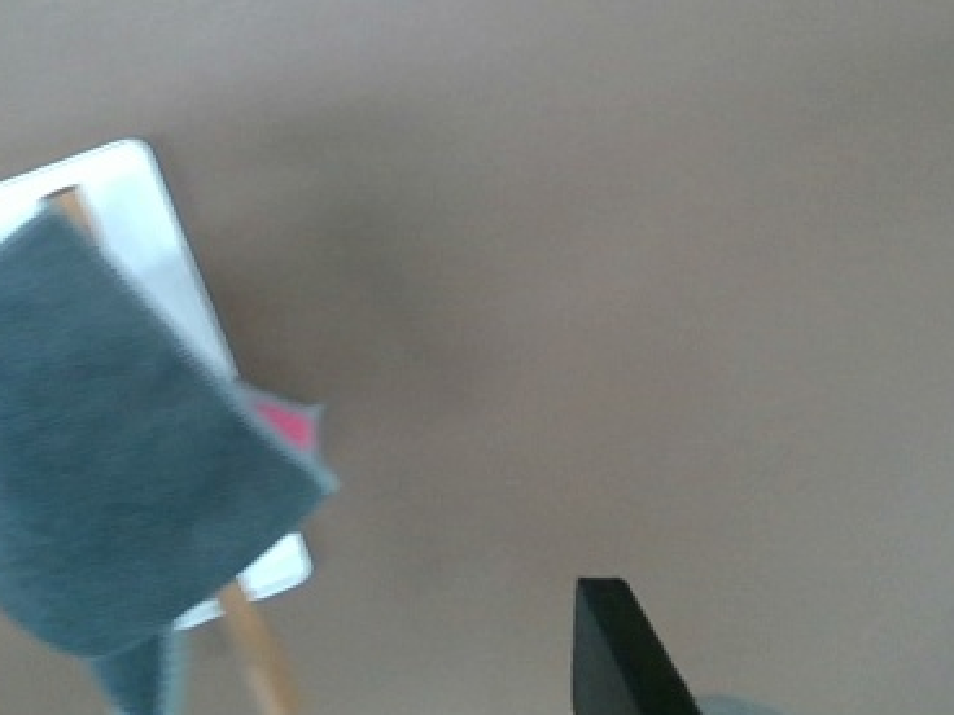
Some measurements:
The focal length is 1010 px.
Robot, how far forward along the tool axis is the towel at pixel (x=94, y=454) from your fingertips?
175 millimetres
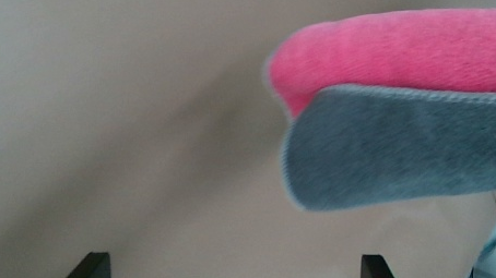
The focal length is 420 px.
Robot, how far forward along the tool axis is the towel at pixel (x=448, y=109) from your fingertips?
125 millimetres
